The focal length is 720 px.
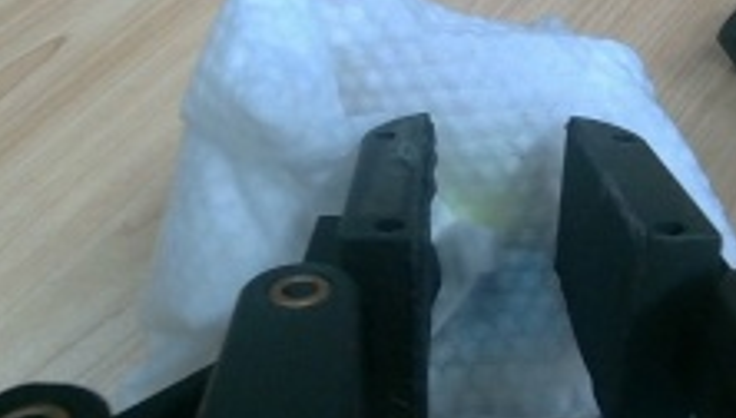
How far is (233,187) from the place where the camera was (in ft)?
0.398

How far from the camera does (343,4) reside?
0.385 ft

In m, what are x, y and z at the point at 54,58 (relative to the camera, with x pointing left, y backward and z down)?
(0.083, -0.198, -0.041)

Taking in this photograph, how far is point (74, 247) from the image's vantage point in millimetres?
176

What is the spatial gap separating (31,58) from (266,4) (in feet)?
0.362

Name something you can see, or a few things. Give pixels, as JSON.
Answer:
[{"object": "white wipe", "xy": [392, 111]}]

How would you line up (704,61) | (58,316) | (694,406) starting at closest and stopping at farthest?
(694,406)
(58,316)
(704,61)

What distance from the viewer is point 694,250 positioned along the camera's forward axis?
7.0cm

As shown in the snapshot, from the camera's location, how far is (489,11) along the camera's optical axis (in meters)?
0.200

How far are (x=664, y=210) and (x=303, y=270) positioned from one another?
3.9 cm

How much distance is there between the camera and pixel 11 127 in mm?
189

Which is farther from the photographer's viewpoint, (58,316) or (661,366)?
(58,316)

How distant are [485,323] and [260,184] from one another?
0.042 metres

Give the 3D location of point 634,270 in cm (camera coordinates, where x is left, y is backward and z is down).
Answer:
(-2.8, -7.3, 0.6)

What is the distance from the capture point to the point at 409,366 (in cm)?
8.1

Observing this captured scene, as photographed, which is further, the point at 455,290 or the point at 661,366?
the point at 455,290

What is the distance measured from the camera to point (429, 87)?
11.1cm
